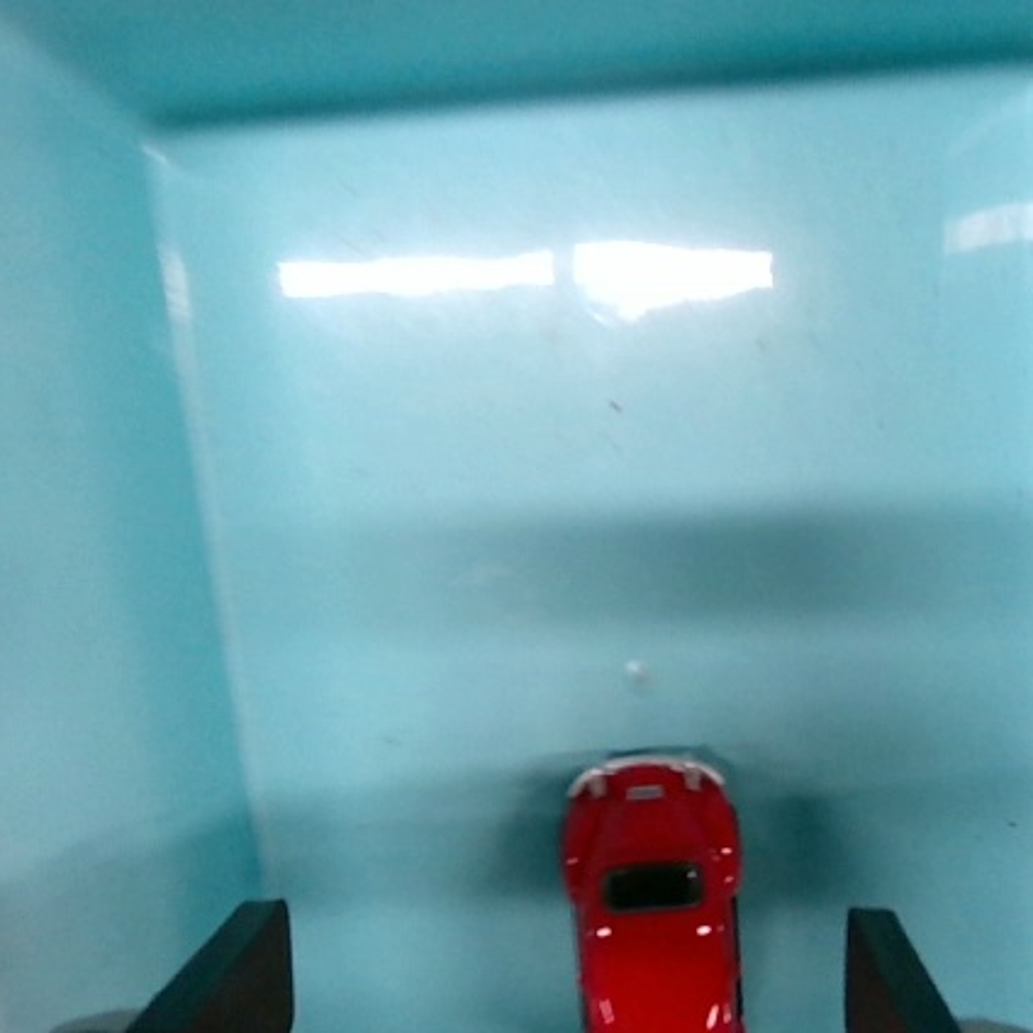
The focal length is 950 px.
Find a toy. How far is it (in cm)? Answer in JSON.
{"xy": [654, 978], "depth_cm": 22.6}
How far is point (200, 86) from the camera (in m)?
0.215
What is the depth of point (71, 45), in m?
0.191
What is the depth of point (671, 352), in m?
0.239
